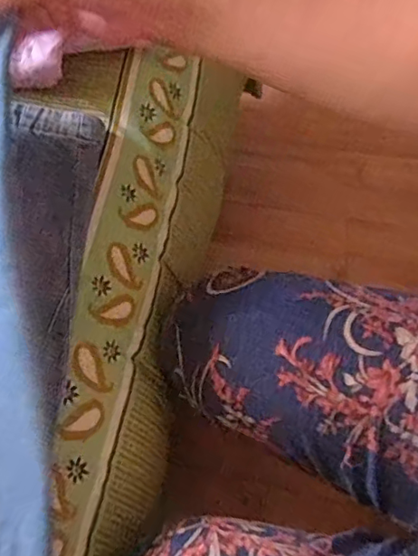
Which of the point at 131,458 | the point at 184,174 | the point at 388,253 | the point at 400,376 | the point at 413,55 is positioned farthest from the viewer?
the point at 388,253

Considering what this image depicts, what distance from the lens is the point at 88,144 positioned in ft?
1.572

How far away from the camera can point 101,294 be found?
45.5 cm

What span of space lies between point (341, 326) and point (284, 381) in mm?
58

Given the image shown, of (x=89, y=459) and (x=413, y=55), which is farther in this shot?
(x=89, y=459)

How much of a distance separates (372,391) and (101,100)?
14.67 inches

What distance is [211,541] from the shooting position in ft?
1.182

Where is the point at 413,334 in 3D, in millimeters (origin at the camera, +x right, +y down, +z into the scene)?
(142, 40, 419)

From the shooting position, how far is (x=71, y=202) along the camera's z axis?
1.519 feet

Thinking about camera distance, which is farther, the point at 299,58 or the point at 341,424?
the point at 341,424

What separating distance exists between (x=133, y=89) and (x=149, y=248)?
0.165 m

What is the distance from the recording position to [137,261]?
48.5cm

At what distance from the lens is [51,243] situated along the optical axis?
0.440 metres

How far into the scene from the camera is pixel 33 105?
0.490 metres

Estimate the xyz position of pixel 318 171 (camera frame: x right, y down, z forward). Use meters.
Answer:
(0.202, -0.207, 1.074)

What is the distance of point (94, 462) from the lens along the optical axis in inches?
16.47

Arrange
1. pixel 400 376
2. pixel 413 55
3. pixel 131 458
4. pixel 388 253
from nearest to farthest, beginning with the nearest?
pixel 413 55
pixel 400 376
pixel 131 458
pixel 388 253

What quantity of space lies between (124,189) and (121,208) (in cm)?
2.1

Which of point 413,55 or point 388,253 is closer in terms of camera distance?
point 413,55

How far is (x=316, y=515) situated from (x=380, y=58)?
709mm

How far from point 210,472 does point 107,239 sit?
20.10 inches

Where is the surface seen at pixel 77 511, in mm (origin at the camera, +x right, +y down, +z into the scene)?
(-101, 176, 399)

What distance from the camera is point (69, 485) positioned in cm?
39.6
